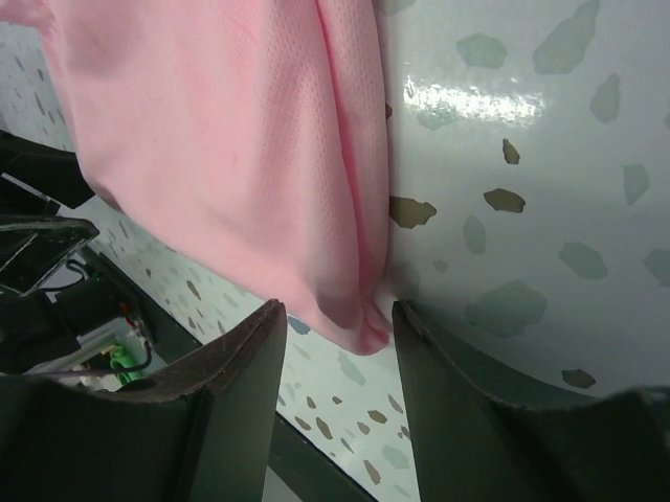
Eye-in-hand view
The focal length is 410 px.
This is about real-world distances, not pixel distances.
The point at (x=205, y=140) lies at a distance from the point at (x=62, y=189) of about 21 centimeters.
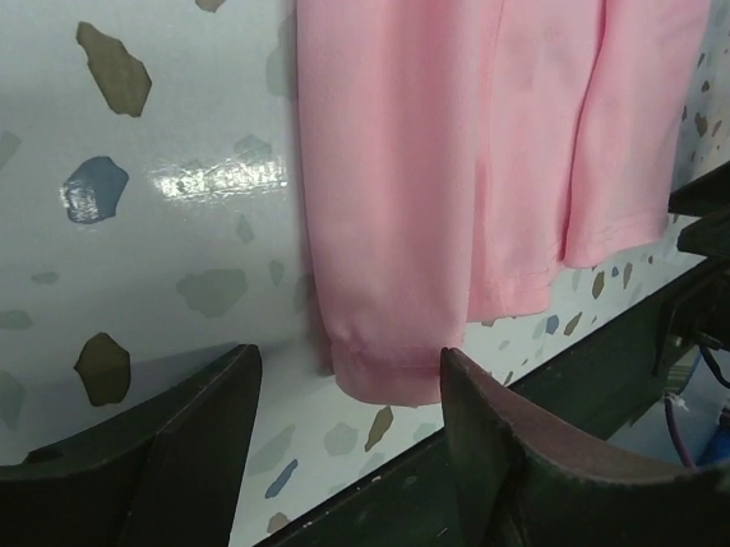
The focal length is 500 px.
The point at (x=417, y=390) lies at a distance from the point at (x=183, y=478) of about 9 centimeters.
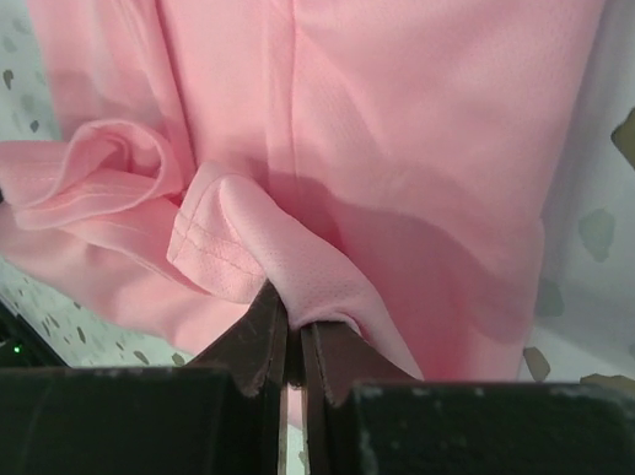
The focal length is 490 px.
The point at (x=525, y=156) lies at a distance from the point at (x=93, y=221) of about 16 centimeters.
